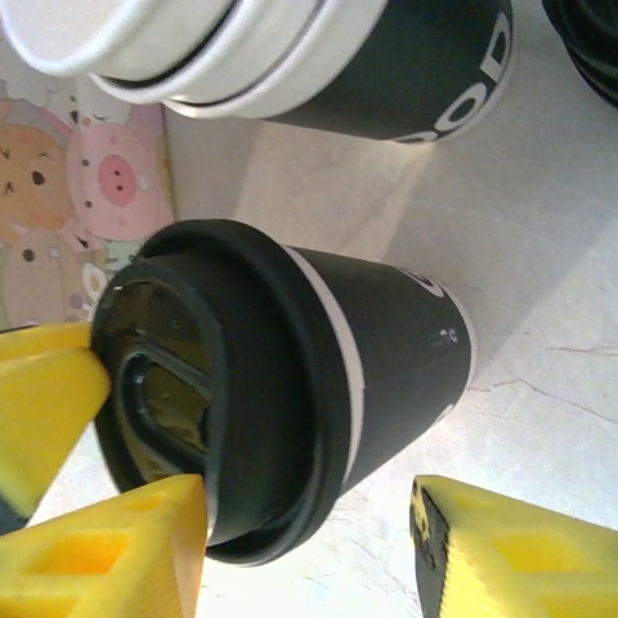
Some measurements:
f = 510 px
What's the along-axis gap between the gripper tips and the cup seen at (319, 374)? roughly 0.02 m
